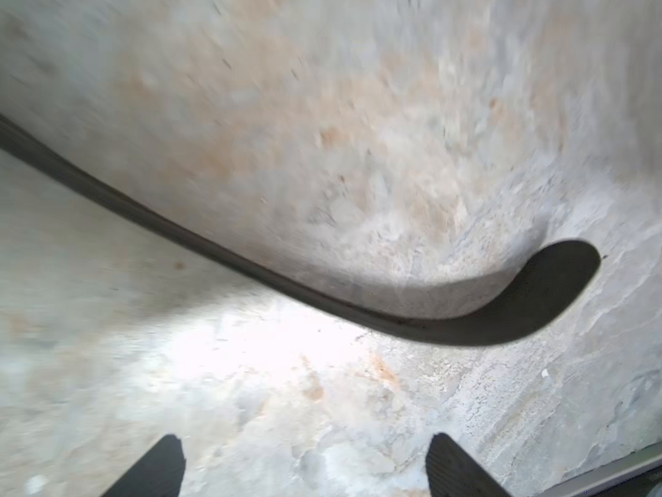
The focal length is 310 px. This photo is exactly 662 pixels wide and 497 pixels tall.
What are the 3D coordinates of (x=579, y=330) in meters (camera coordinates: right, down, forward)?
(0.168, 0.053, 0.222)

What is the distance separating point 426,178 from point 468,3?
0.247ft

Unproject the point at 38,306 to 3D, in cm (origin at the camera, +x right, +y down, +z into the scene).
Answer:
(-11.8, 2.2, 11.5)

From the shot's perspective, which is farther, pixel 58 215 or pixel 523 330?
pixel 523 330

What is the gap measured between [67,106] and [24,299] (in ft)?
0.237

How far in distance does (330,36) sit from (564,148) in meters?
0.146

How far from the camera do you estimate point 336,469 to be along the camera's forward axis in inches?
6.93

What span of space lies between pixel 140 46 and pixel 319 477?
214mm

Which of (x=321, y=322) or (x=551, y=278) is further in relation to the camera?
(x=551, y=278)

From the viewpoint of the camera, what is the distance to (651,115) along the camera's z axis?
0.677 feet

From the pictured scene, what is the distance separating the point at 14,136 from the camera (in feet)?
0.349

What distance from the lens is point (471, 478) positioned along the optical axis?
7.3cm

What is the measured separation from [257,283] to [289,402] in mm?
63

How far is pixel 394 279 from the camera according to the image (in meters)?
0.168

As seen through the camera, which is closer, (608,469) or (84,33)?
(84,33)

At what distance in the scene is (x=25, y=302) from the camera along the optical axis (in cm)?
11.4

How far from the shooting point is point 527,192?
7.32 inches

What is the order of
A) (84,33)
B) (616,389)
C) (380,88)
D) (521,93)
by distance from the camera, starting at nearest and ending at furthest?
(84,33)
(380,88)
(521,93)
(616,389)

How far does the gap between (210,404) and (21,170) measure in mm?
119

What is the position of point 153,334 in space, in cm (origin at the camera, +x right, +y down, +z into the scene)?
(-8.0, 3.6, 13.1)

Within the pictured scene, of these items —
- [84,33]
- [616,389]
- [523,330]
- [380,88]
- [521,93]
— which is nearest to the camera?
[84,33]

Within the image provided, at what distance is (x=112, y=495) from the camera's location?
0.062m

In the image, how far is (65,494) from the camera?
0.127 metres
